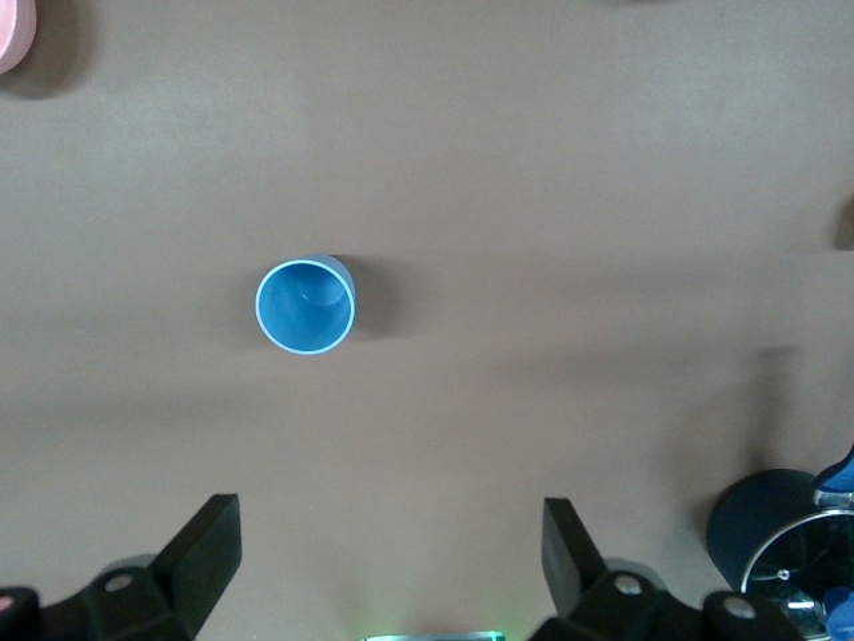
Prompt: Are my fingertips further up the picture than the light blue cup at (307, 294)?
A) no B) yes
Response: A

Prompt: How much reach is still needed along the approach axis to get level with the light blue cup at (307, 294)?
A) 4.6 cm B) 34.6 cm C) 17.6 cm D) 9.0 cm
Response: B

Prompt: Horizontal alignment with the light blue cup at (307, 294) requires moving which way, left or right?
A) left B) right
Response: A

